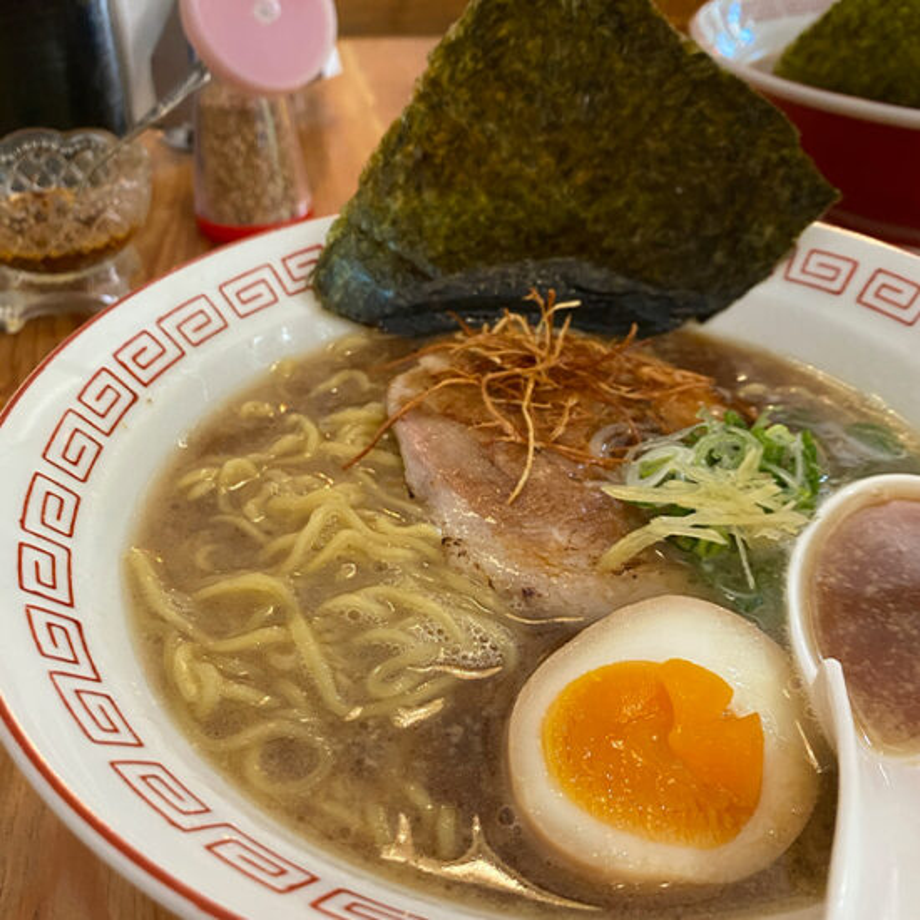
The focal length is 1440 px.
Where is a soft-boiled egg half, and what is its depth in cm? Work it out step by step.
Location: (663, 746)
Edge pixels: (509, 753), (807, 743)
Apparent size = √((807 - 509)² + (753 - 743)²) = 298 px
Real size ≈ 4.5 cm
Distance from the camera = focal length · real size / apparent size = 1440 · 4.5 / 298 = 21.7 cm
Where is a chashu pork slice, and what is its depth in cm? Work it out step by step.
Location: (529, 526)
Edge pixels: (388, 408), (639, 599)
Apparent size = √((639 - 388)² + (599 - 408)²) = 315 px
Real size ≈ 5.8 cm
Distance from the camera = focal length · real size / apparent size = 1440 · 5.8 / 315 = 26.5 cm
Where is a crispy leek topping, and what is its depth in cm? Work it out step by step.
Location: (556, 385)
Edge pixels: (412, 355), (713, 402)
Apparent size = √((713 - 412)² + (402 - 355)²) = 305 px
Real size ≈ 6.2 cm
Distance from the camera = focal length · real size / apparent size = 1440 · 6.2 / 305 = 29.3 cm
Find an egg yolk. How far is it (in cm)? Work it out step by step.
Location: (656, 751)
Edge pixels: (549, 708), (758, 793)
Apparent size = √((758 - 549)² + (793 - 708)²) = 226 px
Real size ≈ 3.4 cm
Distance from the camera = focal length · real size / apparent size = 1440 · 3.4 / 226 = 21.7 cm
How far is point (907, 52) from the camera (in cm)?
34.2
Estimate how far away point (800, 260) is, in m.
0.320
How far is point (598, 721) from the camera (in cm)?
22.0
